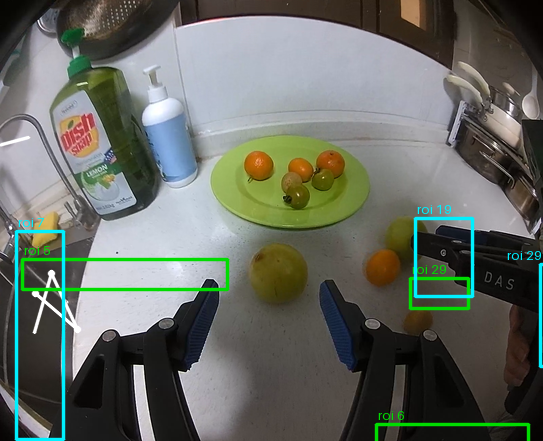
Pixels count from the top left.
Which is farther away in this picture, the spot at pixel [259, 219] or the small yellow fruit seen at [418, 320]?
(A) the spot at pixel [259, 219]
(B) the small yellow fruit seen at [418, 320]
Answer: (A) the spot at pixel [259, 219]
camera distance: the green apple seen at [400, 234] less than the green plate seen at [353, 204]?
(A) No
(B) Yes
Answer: (B) Yes
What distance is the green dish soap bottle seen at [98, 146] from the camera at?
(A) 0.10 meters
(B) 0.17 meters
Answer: (B) 0.17 meters
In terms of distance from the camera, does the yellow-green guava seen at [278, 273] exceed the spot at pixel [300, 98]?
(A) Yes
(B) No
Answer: (B) No
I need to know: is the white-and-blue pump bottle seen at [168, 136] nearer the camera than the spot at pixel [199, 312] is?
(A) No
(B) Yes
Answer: (A) No
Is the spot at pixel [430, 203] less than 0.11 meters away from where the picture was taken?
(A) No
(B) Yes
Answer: (A) No
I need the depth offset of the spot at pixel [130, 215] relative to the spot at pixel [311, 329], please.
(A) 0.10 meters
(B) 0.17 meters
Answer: (A) 0.10 meters
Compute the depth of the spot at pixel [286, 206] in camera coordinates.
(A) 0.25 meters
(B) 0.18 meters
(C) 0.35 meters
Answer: (A) 0.25 meters
